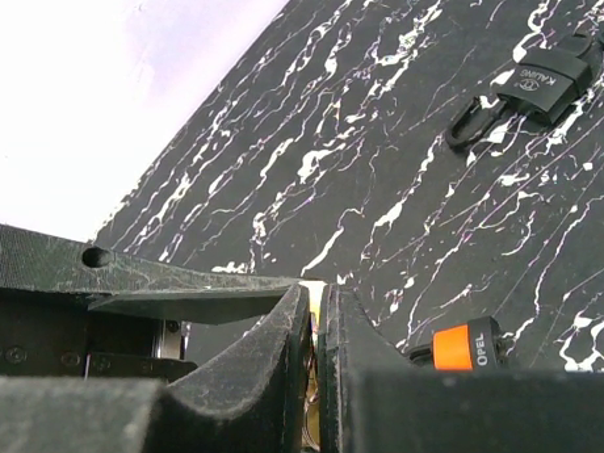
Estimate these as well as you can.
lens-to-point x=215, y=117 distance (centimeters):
67.4
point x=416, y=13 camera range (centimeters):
55.4
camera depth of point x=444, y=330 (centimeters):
35.2
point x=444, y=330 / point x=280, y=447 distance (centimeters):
29.3
